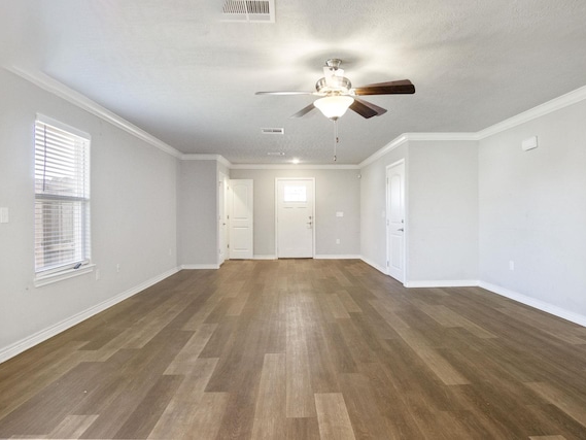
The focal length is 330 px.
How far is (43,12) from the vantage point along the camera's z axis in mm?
2097

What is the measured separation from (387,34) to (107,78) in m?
2.49

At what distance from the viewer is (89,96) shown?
11.6ft

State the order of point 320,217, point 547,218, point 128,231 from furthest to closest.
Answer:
point 320,217 > point 128,231 > point 547,218

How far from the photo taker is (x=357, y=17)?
6.89 ft

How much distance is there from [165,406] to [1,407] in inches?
38.3

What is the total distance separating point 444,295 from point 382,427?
10.9ft

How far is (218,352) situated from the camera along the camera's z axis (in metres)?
2.78

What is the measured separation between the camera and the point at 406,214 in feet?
17.2

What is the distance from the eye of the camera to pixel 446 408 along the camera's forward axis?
193 cm

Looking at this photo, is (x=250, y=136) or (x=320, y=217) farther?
(x=320, y=217)

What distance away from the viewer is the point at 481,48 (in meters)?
2.46

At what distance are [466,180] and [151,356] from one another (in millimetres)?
4923

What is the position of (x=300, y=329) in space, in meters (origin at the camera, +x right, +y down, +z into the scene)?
(0.08, 1.10, 3.33)

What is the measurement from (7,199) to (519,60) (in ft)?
14.2

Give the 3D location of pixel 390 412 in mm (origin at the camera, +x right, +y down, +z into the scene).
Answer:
(572, 1123, 1906)

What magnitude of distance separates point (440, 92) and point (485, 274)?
10.2ft

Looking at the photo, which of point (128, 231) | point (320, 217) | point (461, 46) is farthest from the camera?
point (320, 217)

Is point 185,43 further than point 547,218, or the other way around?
point 547,218

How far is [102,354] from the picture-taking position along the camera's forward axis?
9.08 ft

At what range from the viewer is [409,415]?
1875 mm

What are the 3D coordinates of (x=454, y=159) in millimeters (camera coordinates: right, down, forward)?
(2576, -967, 5174)

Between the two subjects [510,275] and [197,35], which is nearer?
[197,35]
